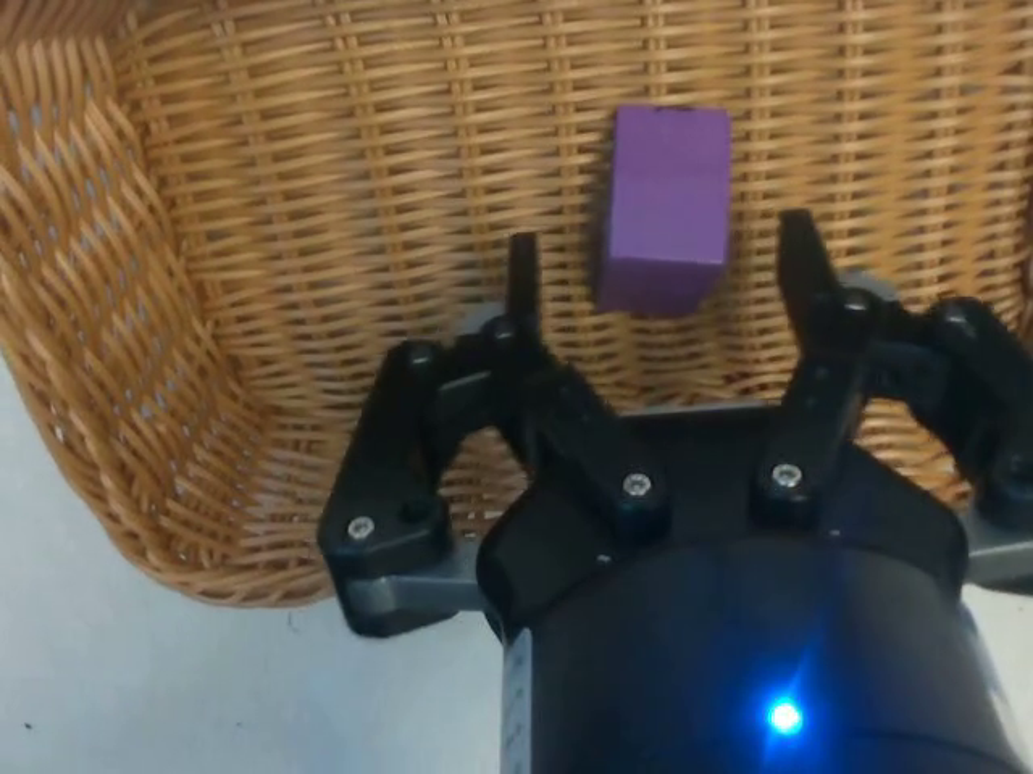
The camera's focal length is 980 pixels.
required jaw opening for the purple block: 3.2 centimetres
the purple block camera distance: 25.4 centimetres
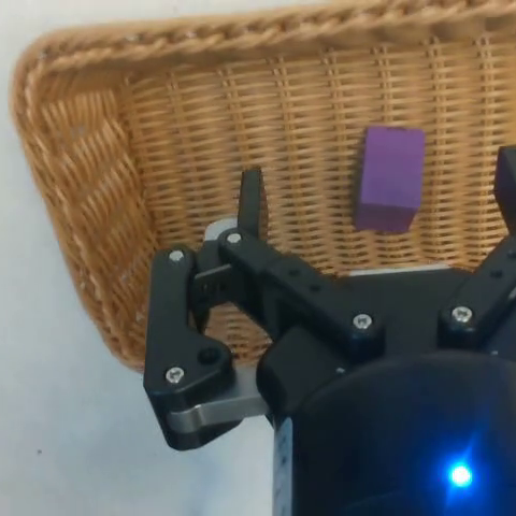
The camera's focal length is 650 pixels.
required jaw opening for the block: 3.2 centimetres
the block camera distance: 33.2 centimetres
